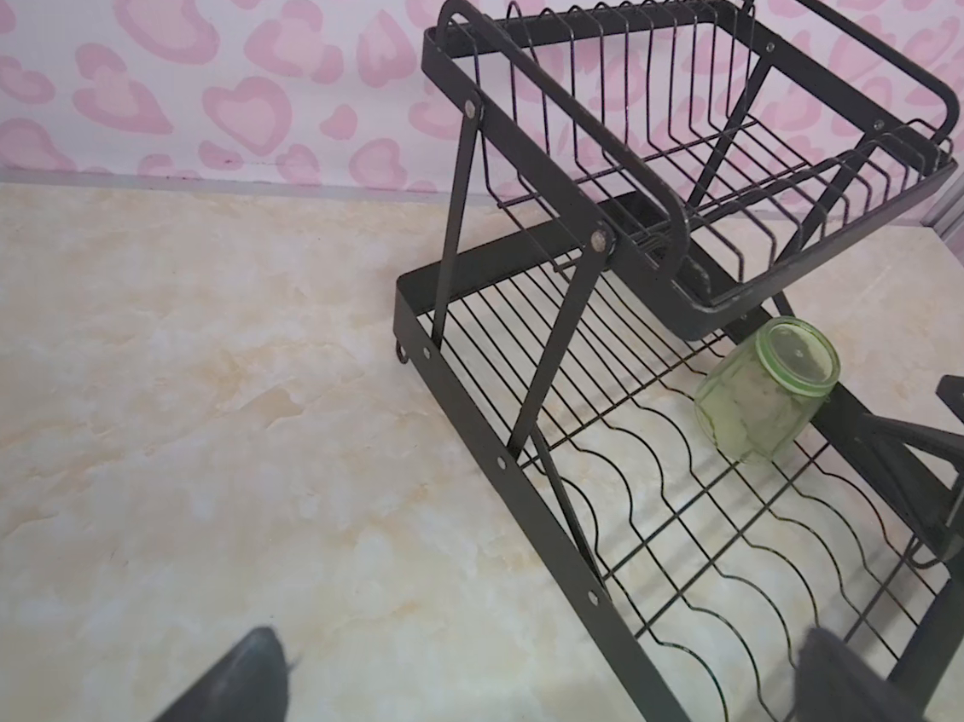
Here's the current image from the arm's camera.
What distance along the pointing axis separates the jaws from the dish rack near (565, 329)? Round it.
Roughly 19 cm ahead of the tips.
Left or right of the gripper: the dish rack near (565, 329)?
Looks like right.
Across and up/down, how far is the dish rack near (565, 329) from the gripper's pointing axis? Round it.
Move the gripper 1 cm to the right and 4 cm down.
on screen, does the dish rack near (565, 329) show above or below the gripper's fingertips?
In the image, the dish rack near (565, 329) is above the gripper's fingertips.
